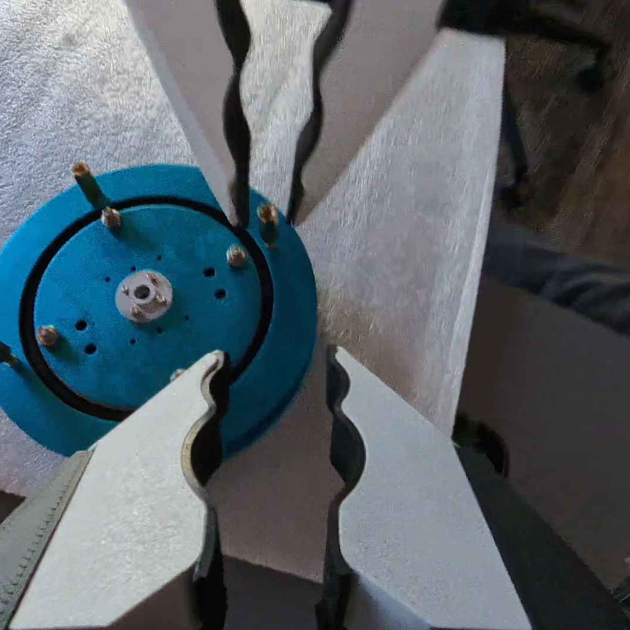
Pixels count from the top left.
- What's the range from the camera to the surface at x=152, y=159, in mm? Tell me briefly.
- From the lens, the surface at x=152, y=159 is about 229 mm away.
- What's the range from the camera to the surface at x=606, y=93, in mm? Tell me briefly.
- From the lens, the surface at x=606, y=93 is about 1272 mm away.
- What's the range from the camera to the surface at x=341, y=22, in mm? Tell me briefly.
- From the lens, the surface at x=341, y=22 is about 115 mm away.
- What's the range from the camera to the surface at x=281, y=449, in mm? Tell me briefly.
- From the lens, the surface at x=281, y=449 is about 170 mm away.
- What's the range from the camera to the surface at x=583, y=9, in mm? Tell me briefly.
- From the lens, the surface at x=583, y=9 is about 1387 mm away.
